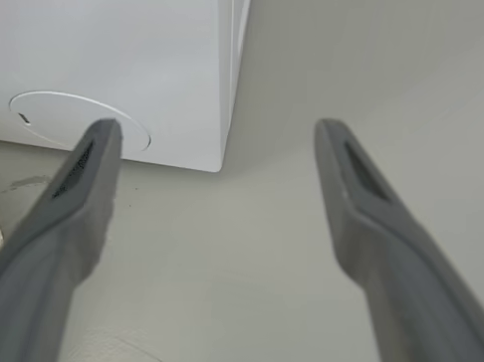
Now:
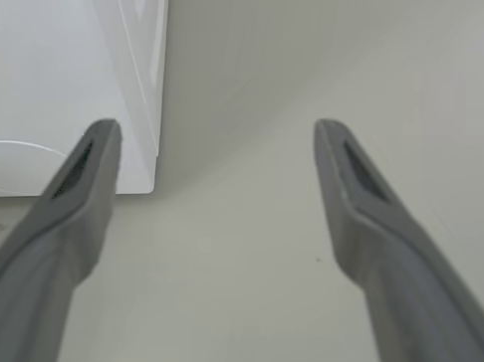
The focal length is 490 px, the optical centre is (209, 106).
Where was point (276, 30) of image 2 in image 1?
[376, 5]
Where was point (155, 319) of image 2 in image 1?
[203, 313]
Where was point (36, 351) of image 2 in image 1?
on the gripper
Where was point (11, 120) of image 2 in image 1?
[80, 74]
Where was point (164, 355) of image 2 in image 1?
[208, 354]
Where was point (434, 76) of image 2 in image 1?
out of view
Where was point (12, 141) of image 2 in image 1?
[77, 96]
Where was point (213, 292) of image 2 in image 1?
[271, 295]
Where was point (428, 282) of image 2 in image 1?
on the gripper
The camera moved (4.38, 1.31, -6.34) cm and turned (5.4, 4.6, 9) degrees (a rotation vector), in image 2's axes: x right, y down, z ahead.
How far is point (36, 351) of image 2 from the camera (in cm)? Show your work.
Same point in image 1: it moves with the camera, so can't triangulate
Depth by eye ≈ 6.8 cm
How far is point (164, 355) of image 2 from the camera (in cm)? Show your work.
Same point in image 1: (208, 354)
Lens distortion: small
With the camera's turn undone = (208, 354) rotated by (-5.4, -4.6, -9) degrees = (212, 415)
Parallax in y = 415 − 355 = 60 px
Pixels from centre = 415 − 106 = 309 px
Depth = (focal length × move down − pixels from centre × move ahead) / parallax = (490 × 1.31 − 309 × (-6.34)) / 60 = (641.9 − (-1959.06)) / 60 = 2600.96 / 60 = 43.3 cm
